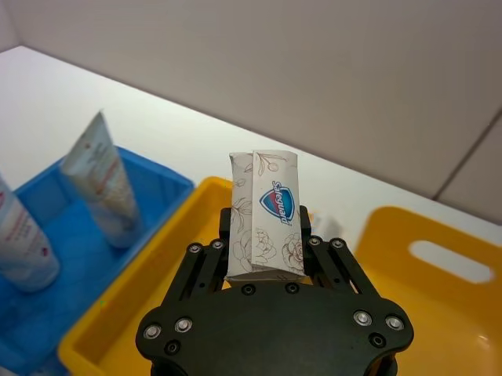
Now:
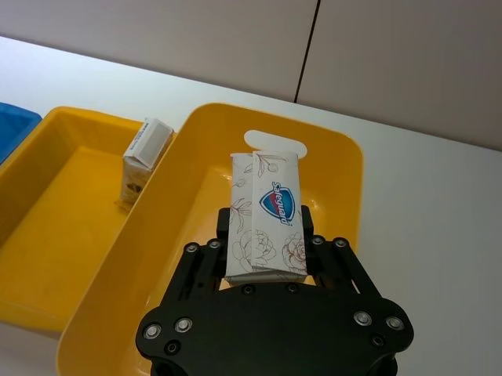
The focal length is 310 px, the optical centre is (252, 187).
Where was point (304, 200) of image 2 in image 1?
[474, 334]
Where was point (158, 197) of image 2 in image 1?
hidden
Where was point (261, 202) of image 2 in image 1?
moved
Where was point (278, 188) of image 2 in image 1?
moved
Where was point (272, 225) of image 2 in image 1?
moved
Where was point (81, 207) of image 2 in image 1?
hidden
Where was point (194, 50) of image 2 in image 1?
[338, 132]
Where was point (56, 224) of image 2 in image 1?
hidden
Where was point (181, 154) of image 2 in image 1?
hidden
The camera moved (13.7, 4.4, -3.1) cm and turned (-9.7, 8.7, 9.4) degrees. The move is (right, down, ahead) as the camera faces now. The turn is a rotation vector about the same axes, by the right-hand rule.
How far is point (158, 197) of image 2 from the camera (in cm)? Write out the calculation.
In image 1: hidden, so can't triangulate
Depth ≈ 31.9 cm
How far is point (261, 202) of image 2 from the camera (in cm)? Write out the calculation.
In image 1: it moved, so can't triangulate
Depth ≈ 15.3 cm
